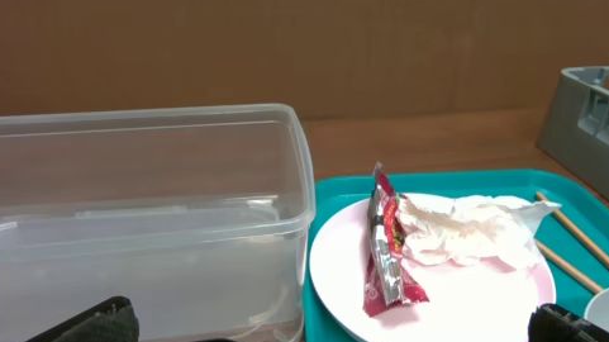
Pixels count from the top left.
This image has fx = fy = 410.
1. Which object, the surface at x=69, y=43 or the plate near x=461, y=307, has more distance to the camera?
the surface at x=69, y=43
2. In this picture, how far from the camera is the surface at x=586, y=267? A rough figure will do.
about 13 inches
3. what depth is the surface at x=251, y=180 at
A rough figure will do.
about 17 inches
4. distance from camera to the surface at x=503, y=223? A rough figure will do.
about 13 inches
